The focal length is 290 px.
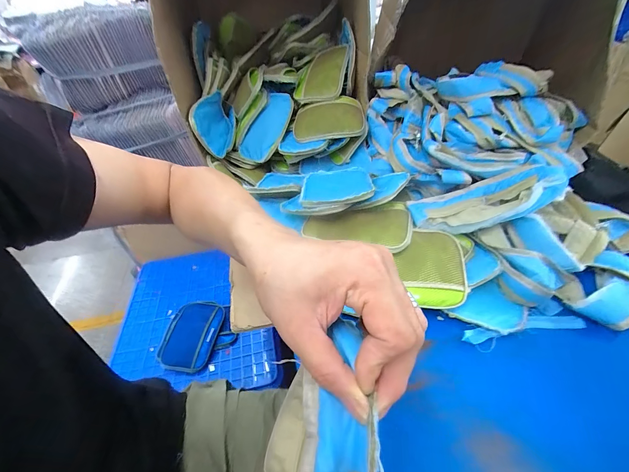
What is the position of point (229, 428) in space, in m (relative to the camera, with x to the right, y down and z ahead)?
(-0.117, 0.266, 0.402)

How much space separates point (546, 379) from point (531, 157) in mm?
431

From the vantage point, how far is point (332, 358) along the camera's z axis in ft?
0.563

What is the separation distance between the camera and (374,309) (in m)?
0.154

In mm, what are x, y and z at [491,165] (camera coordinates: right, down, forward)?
(343, -137, 561)

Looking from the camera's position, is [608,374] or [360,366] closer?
[360,366]

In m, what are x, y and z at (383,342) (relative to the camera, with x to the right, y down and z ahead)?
(0.037, 0.057, 0.154)

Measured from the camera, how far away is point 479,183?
1.847 feet

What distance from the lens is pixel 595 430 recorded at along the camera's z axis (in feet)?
1.249

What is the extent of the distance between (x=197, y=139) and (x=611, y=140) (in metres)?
2.114

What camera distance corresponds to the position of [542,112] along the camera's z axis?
0.639 m

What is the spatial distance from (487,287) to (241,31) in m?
0.982

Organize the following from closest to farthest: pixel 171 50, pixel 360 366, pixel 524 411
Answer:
pixel 360 366, pixel 524 411, pixel 171 50

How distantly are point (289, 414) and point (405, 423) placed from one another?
0.472 ft

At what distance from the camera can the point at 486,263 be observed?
0.475m

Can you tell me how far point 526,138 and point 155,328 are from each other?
1.075 metres

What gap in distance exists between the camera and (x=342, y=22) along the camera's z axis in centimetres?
74.3

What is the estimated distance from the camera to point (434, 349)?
432mm

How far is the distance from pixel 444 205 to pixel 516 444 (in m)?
0.361

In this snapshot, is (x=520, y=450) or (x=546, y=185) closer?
(x=520, y=450)

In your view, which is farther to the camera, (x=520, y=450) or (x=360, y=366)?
(x=520, y=450)

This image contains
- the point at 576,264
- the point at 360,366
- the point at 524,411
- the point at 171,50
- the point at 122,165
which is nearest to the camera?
the point at 360,366

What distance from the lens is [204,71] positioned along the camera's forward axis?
786mm
